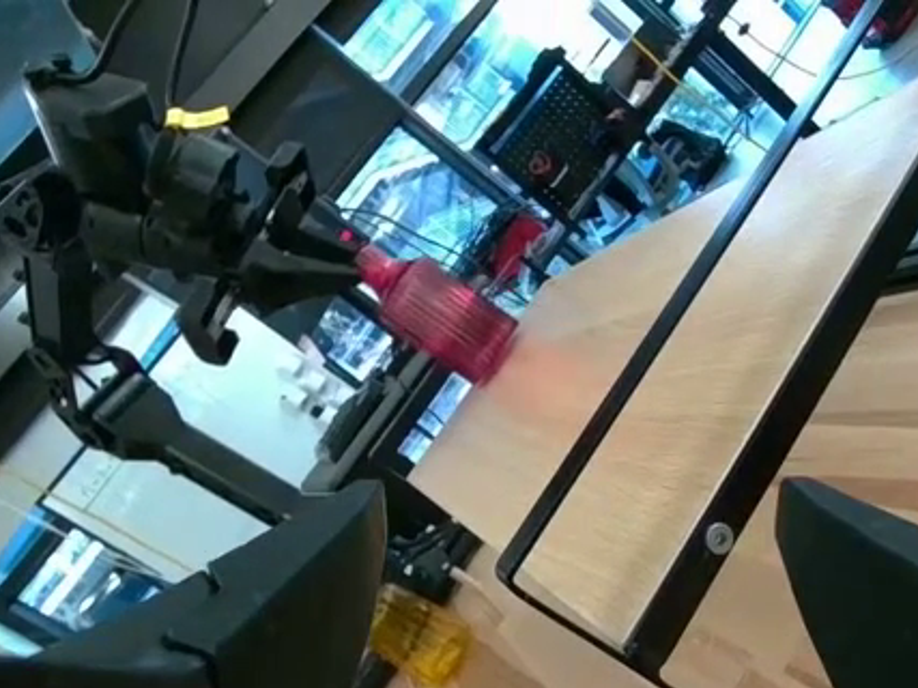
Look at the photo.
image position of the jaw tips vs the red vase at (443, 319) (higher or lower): Lower.
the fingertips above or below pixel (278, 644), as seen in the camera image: Above.
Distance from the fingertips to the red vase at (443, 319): 16 inches.
